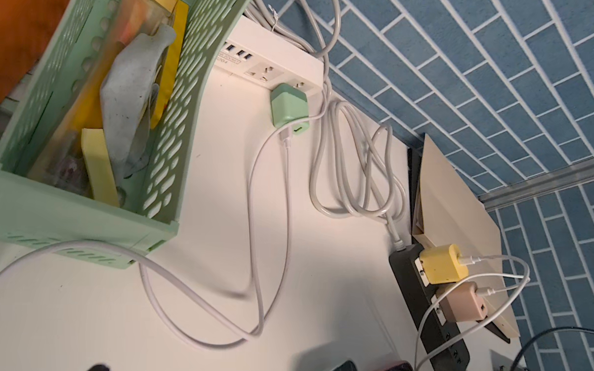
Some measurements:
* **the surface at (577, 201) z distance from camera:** 749 mm
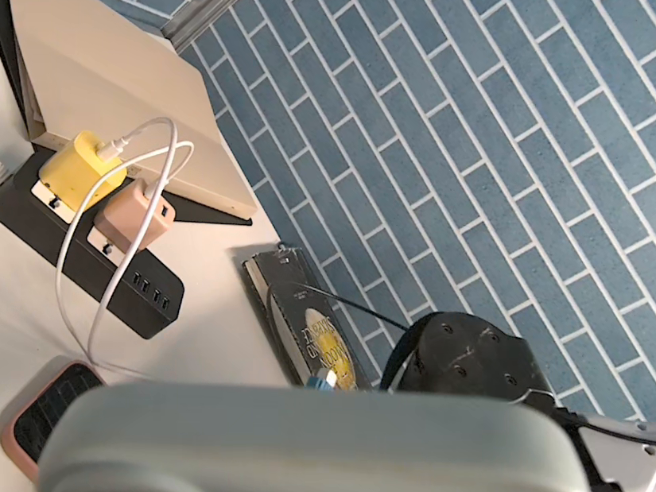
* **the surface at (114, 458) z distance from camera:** 64 mm
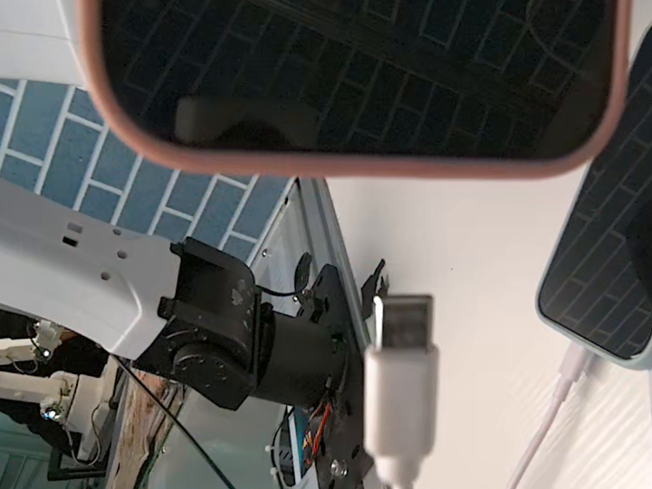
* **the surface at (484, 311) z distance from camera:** 343 mm
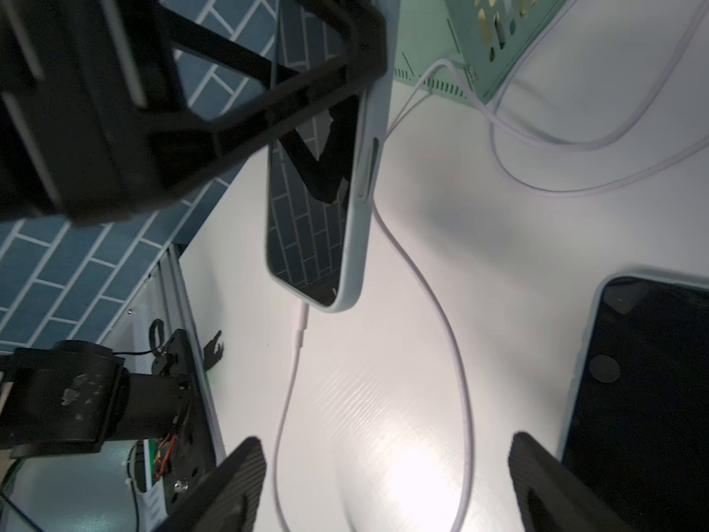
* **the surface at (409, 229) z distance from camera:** 255 mm
